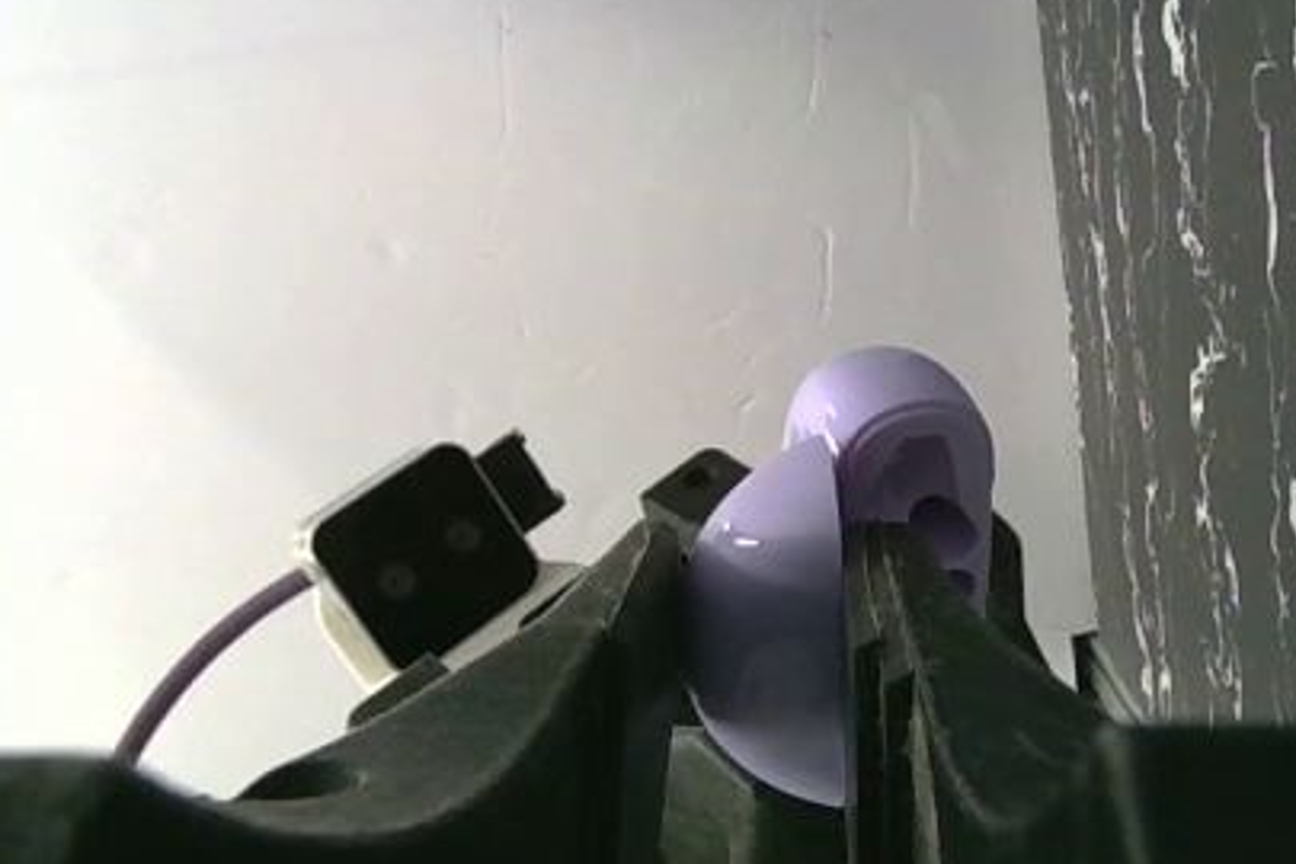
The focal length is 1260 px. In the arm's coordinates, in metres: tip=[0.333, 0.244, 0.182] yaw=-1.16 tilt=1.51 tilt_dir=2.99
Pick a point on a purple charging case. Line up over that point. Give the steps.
Purple charging case: at (766, 612)
Where the gripper would land: (952, 522)
Offset right in the picture ≈ 0.000 m
Offset up in the picture ≈ 0.017 m (as if seen from straight overhead; perspective puts the point's pixel below the landing spot)
Picture right, in the arm's axes = (cos(yaw), sin(yaw)) = (cos(-1.16), sin(-1.16)) = (0.399, -0.917)
Picture up, in the arm's axes = (-sin(yaw), cos(yaw)) = (0.917, 0.399)
Move = offset right * picture right + offset up * picture up = 0.000 * (0.399, -0.917) + 0.017 * (0.917, 0.399) = (0.016, 0.007) m
New position = tip + move = (0.333, 0.244) + (0.016, 0.007) = (0.349, 0.251) m
Distance to move = sqrt(0.016^2 + 0.007^2) = 0.017 m
Already lined up (within 0.02 m)? 0.017 < 0.02, so yes
